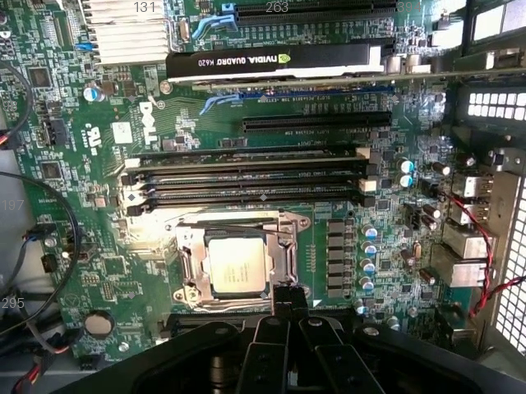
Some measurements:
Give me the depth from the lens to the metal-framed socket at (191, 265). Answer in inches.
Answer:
~9.1 inches
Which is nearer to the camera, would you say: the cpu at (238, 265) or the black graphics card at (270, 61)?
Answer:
the black graphics card
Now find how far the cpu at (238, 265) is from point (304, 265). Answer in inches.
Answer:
~1.9 inches
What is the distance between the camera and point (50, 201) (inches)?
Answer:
~8.8 inches
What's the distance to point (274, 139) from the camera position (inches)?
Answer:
~8.2 inches
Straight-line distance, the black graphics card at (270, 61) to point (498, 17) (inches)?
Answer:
~5.0 inches
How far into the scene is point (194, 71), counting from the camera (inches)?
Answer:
~5.1 inches
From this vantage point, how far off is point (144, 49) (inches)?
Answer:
~7.2 inches
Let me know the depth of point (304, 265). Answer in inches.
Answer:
~9.2 inches
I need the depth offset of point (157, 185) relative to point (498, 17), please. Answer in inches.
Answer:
~2.0 inches
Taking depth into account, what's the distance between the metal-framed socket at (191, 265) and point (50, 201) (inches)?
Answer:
~4.3 inches
